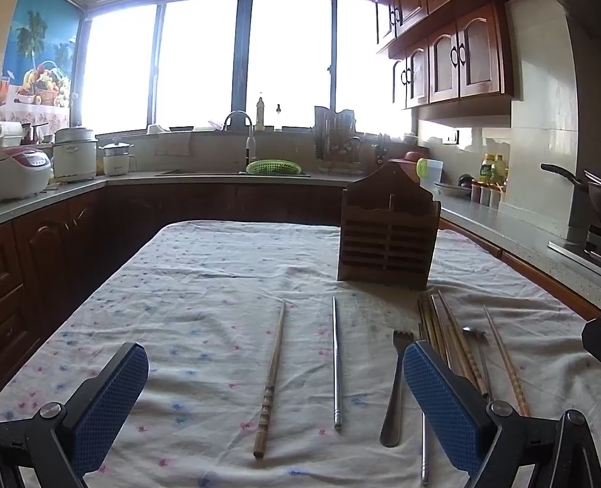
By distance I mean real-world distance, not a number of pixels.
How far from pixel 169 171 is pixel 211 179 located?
1.447 feet

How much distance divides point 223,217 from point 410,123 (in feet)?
5.609

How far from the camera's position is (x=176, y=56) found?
1.865 metres

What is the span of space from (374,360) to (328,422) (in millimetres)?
89

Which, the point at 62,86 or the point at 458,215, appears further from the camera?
the point at 62,86

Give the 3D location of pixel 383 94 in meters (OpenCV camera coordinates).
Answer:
(0.665, -1.166, 2.182)

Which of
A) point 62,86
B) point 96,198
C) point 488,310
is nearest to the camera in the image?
point 488,310

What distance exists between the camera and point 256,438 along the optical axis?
7.28 inches

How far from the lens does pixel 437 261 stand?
56.0cm

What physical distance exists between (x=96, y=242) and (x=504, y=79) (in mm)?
1911

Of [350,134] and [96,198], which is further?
[350,134]

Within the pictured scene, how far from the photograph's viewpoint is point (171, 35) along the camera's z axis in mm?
1803

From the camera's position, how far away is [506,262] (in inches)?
24.47

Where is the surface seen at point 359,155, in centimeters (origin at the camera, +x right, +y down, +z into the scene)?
(39.4, -58.4, 197.3)

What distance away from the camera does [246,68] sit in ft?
6.462

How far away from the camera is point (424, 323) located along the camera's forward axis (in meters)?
0.343

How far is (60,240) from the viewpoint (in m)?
0.968

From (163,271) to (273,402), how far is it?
0.304 meters

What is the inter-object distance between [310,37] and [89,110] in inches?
70.23

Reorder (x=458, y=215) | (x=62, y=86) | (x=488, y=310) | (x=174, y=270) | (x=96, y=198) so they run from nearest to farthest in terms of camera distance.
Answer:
(x=488, y=310) < (x=174, y=270) < (x=458, y=215) < (x=96, y=198) < (x=62, y=86)

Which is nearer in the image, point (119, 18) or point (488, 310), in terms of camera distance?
point (488, 310)

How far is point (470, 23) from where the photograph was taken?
96.4 cm

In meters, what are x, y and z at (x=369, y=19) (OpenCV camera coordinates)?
(0.585, -1.784, 1.962)
